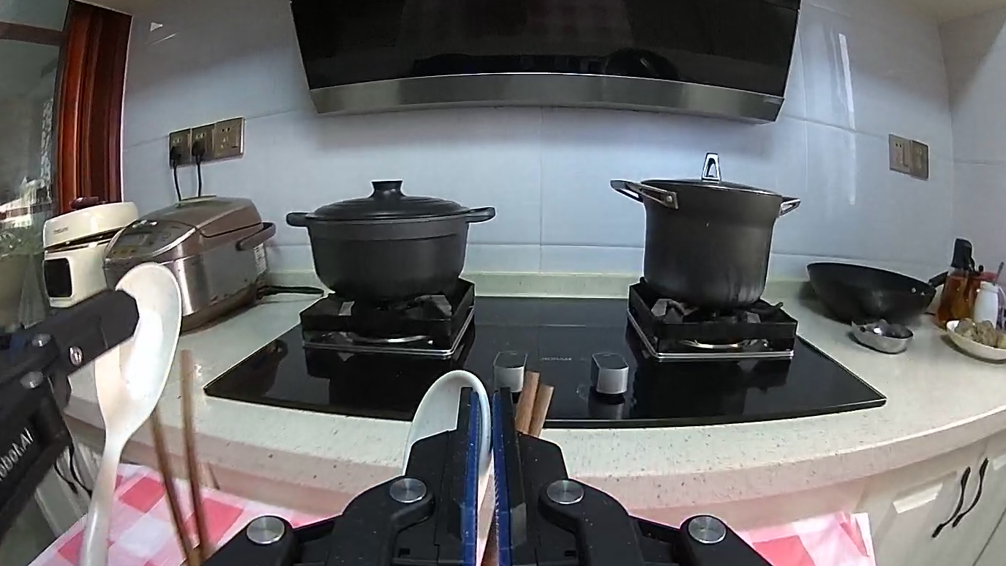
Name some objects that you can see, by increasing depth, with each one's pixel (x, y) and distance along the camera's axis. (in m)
1. black pot with lid: [708, 244], 0.512 m
2. black gas stove: [641, 359], 0.534 m
3. black pot with lid: [388, 244], 0.545 m
4. silver rice cooker: [214, 247], 0.670 m

